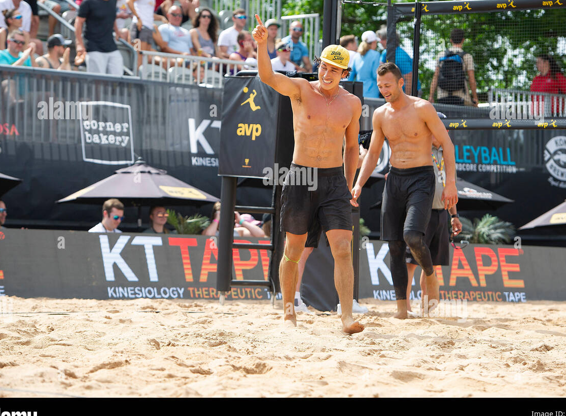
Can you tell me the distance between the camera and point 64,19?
1351 centimetres

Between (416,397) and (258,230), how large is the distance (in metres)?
7.56

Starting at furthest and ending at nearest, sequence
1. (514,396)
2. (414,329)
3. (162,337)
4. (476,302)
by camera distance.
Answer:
(476,302) > (414,329) > (162,337) > (514,396)

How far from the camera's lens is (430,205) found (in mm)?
7089

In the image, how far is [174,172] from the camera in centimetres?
1161

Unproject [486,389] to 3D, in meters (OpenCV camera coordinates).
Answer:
(1.06, 0.94, 3.97)

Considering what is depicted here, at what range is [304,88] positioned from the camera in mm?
6135

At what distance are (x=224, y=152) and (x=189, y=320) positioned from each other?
1.86m

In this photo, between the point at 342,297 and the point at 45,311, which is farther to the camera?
the point at 45,311

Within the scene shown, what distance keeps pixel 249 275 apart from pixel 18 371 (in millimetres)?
5676

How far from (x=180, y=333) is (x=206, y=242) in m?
4.05

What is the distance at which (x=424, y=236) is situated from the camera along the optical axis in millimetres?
7268

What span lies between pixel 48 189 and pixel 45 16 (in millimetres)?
4562

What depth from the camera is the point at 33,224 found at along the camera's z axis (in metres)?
10.8

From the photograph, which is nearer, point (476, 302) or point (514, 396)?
point (514, 396)

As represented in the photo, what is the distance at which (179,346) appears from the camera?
4964 millimetres

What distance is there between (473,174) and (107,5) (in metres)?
7.01

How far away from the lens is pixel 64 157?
35.4 feet

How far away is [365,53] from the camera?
13182mm

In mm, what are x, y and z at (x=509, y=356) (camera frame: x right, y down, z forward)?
(1489, 977, 5007)

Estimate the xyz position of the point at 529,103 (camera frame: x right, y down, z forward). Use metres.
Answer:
(2.79, -1.18, 8.60)

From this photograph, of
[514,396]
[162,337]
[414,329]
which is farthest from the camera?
[414,329]

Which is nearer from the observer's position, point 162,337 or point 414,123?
point 162,337
